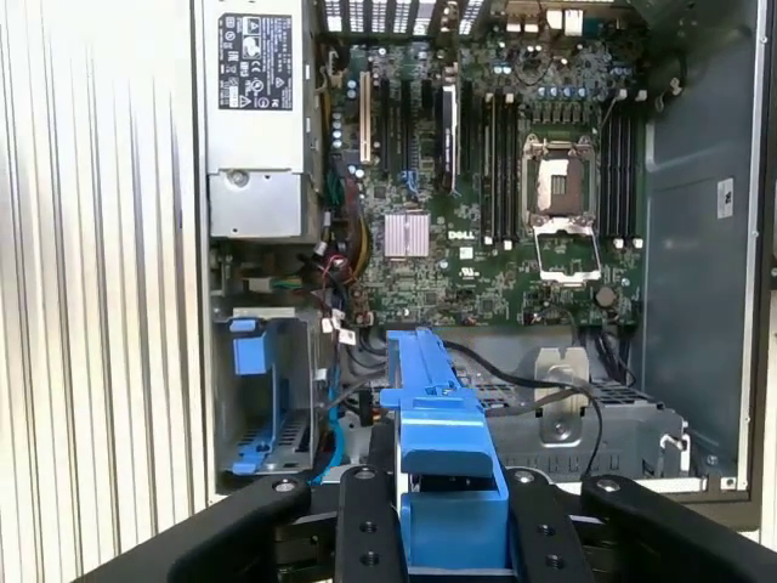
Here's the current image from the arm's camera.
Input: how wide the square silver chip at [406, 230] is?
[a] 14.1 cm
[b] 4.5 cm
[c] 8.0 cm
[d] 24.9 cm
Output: b
